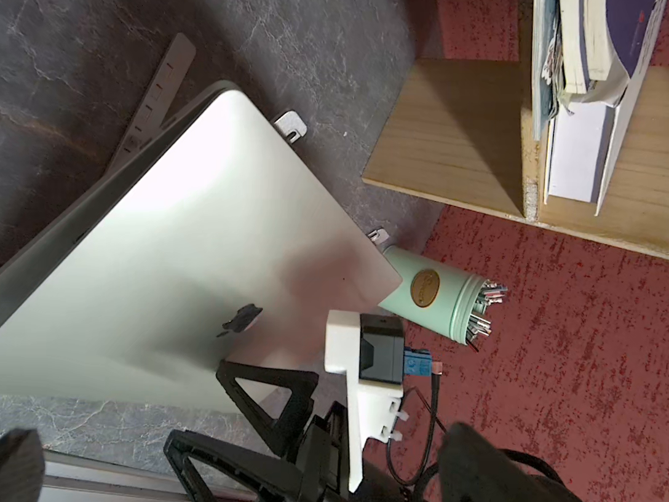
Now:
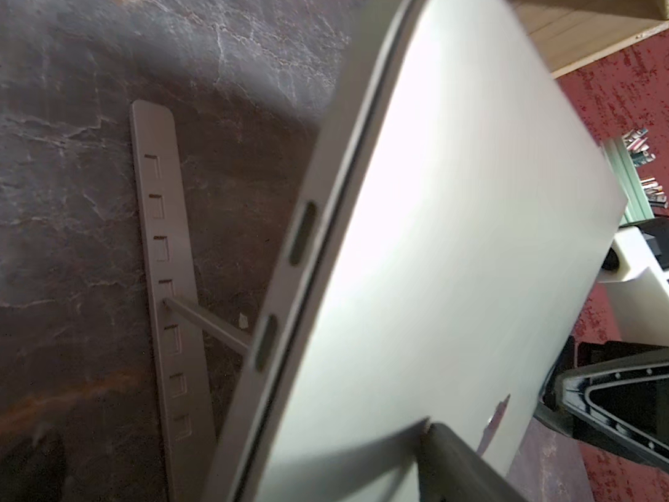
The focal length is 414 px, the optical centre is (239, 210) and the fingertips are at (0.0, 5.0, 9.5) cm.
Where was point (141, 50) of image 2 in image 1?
[201, 6]
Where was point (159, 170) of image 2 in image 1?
[170, 75]
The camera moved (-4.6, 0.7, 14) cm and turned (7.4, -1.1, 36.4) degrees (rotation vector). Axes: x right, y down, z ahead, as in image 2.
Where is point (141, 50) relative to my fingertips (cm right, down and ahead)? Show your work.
Same point in image 1: (201, 6)
Lens distortion: small, but non-square pixels can throw off triangulation
Depth ≈ 20.1 cm
Right of the camera ≈ -4.8 cm
Down from the camera ≈ -7.2 cm
From the fingertips = (right, down, depth) − fingertips = (-4.8, -7.2, 20.1) − (0.0, 5.0, 9.5) = (-4.8, -12.2, 10.6) cm
Between the fingers? no
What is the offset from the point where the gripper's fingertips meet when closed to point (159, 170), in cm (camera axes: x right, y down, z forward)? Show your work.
Same point in image 1: (170, 75)
Lens distortion: small, but non-square pixels can throw off triangulation
Depth ≈ 18.1 cm
Right of the camera = (x − centre x) × depth / focal length = (159 − 239) × 18.1 / 414 = -3.5 cm
Down from the camera = (y − centre y) × depth / focal length = (170 − 210) × 18.1 / 414 = -1.7 cm
From the fingertips = (right, down, depth) − fingertips = (-3.5, -1.7, 18.1) − (0.0, 5.0, 9.5) = (-3.5, -6.7, 8.6) cm
Between the fingers? no
